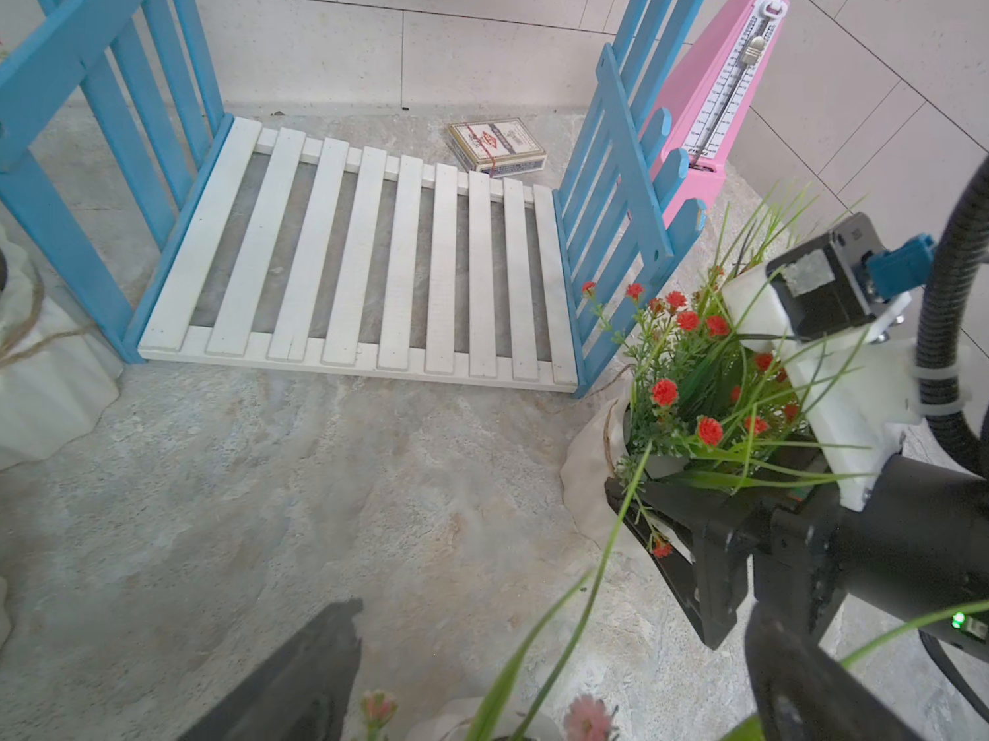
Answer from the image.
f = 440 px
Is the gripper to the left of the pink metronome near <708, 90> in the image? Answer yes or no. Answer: yes
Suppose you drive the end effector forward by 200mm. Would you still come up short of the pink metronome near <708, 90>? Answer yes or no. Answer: yes
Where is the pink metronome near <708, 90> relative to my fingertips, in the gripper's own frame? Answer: 140mm right / 110mm up / 401mm forward
